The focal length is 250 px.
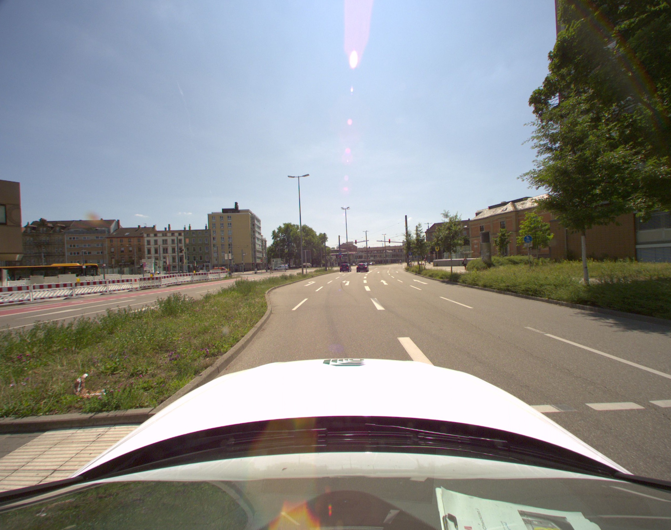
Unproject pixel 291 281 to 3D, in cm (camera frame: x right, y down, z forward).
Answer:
(-424, 157, 2172)

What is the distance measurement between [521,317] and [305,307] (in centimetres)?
655

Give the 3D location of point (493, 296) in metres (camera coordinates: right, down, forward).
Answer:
(6.62, 1.41, 10.86)

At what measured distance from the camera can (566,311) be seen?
7326 millimetres

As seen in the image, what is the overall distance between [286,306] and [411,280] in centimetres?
1507

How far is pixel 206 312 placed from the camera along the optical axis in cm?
800

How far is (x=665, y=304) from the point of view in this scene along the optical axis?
5703 mm

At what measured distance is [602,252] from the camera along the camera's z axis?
22889 millimetres

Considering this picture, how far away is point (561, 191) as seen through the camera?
8098 millimetres

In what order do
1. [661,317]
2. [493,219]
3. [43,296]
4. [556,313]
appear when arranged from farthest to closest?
[493,219] > [43,296] > [556,313] > [661,317]

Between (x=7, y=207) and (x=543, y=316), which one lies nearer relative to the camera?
(x=543, y=316)

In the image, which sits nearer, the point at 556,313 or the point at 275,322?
the point at 275,322

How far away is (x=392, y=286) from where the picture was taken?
16634mm

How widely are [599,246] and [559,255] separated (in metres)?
3.34

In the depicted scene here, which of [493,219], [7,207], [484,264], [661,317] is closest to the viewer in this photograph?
[661,317]

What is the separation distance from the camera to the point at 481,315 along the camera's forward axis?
23.4 ft

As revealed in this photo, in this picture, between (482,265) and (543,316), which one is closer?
(543,316)

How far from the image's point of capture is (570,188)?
8.58m

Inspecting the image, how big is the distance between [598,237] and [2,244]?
45999 millimetres

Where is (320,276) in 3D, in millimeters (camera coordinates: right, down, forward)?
(-2505, 1610, 31547)

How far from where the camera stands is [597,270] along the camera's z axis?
52.7ft

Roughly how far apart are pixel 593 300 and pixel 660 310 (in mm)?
1663

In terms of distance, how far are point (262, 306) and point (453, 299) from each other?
7.53 m
